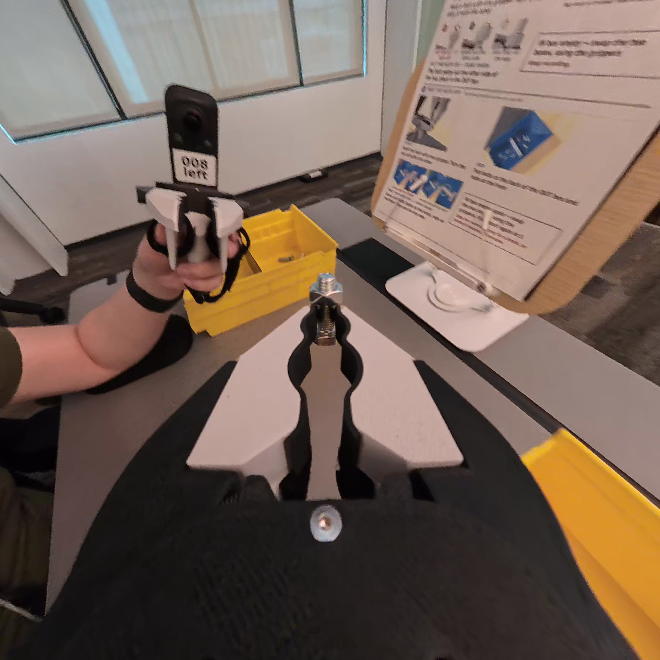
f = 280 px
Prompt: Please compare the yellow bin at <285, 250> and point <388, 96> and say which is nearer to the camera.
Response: yellow bin at <285, 250>

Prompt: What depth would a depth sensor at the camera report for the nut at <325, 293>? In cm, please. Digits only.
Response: 13.6

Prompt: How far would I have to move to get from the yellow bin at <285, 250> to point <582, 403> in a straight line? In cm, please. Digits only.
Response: 62.9

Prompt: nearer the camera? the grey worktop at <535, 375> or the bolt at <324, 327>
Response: bolt

